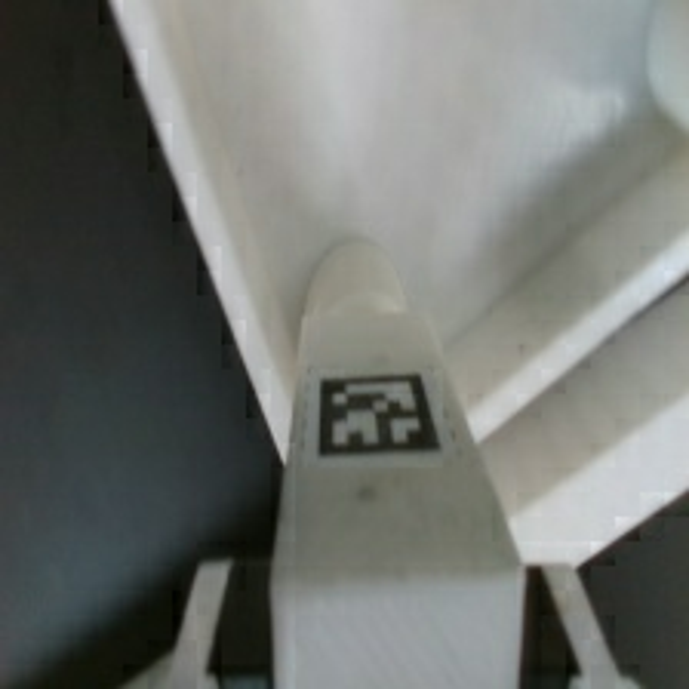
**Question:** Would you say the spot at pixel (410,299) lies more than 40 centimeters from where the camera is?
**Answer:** No.

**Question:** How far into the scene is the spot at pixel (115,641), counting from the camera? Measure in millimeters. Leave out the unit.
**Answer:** 179

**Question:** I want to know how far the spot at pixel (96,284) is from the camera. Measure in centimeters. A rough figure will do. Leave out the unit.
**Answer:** 15

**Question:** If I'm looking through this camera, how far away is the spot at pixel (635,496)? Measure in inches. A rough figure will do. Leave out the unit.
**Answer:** 6

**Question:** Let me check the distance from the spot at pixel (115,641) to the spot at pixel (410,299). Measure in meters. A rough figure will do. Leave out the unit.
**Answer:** 0.13

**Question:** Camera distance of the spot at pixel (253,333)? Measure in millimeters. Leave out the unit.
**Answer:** 131

